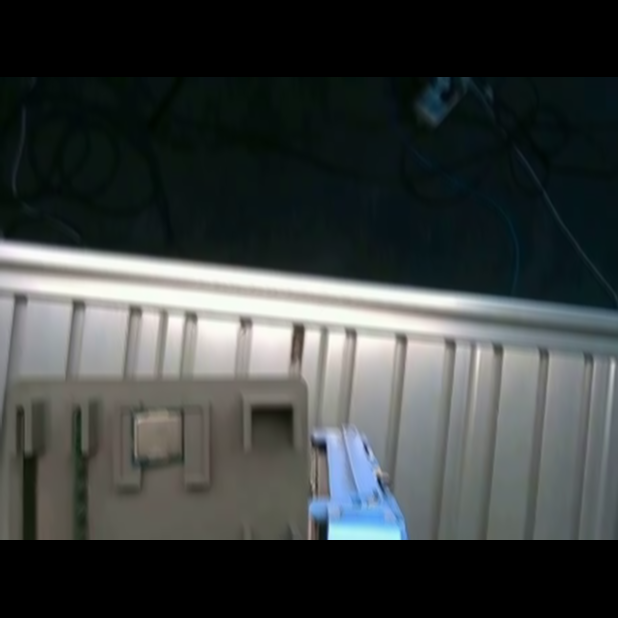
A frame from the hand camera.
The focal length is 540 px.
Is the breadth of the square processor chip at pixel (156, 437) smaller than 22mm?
no
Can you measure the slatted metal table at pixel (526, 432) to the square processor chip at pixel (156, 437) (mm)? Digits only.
286
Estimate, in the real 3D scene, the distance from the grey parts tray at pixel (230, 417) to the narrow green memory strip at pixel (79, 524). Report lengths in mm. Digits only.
123
